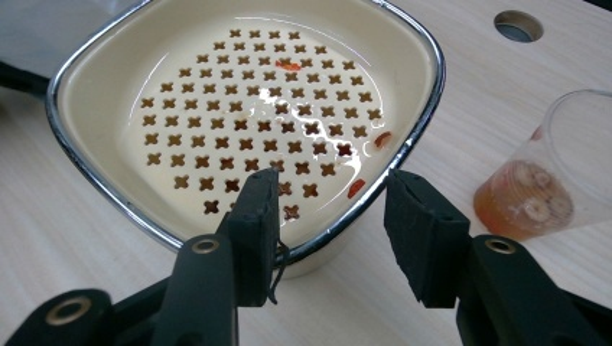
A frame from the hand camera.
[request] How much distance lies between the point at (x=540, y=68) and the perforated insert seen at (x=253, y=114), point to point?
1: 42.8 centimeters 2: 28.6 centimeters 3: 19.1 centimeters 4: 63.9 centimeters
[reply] 2
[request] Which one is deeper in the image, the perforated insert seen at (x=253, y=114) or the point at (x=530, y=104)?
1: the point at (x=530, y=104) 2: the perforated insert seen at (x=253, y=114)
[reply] 1
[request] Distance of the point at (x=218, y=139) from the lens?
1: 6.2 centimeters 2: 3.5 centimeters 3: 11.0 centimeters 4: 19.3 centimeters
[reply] 4
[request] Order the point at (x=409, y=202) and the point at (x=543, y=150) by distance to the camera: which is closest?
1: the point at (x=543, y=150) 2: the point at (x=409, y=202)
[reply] 2
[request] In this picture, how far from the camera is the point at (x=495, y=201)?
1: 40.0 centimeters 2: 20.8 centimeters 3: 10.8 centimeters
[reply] 2
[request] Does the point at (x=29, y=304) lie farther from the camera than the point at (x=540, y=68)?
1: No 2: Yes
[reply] 1
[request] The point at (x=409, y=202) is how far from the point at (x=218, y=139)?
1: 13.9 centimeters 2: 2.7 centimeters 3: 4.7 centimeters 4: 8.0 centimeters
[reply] 1
